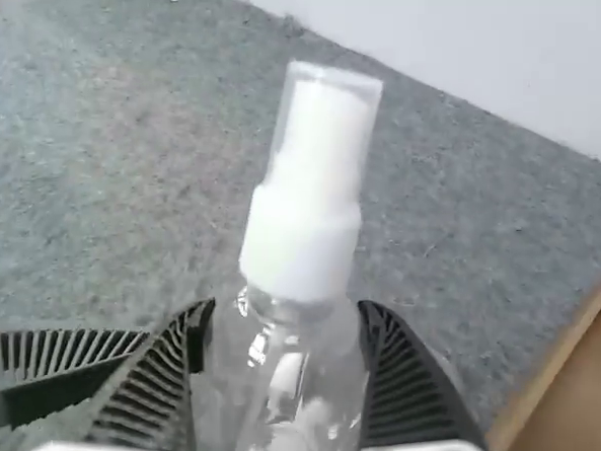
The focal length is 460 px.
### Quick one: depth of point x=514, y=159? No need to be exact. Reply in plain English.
Point x=514, y=159 lies at roughly 49 cm from the camera.

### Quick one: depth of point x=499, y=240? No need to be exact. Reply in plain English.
Point x=499, y=240 lies at roughly 43 cm from the camera.

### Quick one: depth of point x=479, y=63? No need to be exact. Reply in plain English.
Point x=479, y=63 lies at roughly 51 cm from the camera.

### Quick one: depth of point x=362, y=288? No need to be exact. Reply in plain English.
Point x=362, y=288 lies at roughly 40 cm from the camera.

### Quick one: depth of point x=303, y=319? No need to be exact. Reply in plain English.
Point x=303, y=319 lies at roughly 11 cm from the camera.

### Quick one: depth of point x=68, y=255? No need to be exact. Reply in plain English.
Point x=68, y=255 lies at roughly 37 cm from the camera.

